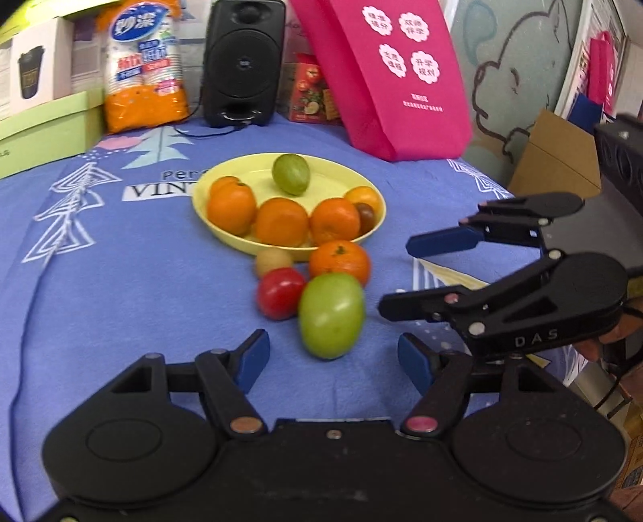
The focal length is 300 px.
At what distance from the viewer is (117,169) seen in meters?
0.284

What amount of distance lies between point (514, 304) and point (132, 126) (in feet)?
1.751

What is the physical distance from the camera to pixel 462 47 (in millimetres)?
619

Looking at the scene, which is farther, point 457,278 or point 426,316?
point 457,278

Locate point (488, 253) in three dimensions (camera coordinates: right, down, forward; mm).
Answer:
(162, -11, 282)

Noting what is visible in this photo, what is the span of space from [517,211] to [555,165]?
39.68 inches

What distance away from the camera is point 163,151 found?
1.095 ft

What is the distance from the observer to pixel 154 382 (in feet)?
0.233

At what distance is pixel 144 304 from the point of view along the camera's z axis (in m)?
0.162

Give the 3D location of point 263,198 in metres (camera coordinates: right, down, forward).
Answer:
(-0.068, -0.066, 0.288)

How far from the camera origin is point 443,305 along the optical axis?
0.150 m

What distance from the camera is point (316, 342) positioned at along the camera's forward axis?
0.149 m

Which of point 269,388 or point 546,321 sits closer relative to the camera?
point 546,321

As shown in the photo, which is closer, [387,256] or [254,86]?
[387,256]

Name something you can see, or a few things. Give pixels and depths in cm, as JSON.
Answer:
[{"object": "black speaker", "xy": [241, 60], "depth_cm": 37.0}, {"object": "green fruit", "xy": [290, 174], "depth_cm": 28.9}, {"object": "red tomato", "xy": [280, 293], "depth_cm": 16.7}, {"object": "pink bag", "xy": [394, 68], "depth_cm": 43.5}, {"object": "red carton", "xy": [310, 90], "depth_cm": 46.2}, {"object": "yellow plate", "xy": [342, 179], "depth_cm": 33.9}]

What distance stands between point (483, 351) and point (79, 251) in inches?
11.12

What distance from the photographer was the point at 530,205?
18.0cm

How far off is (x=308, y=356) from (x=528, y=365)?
4.55 inches
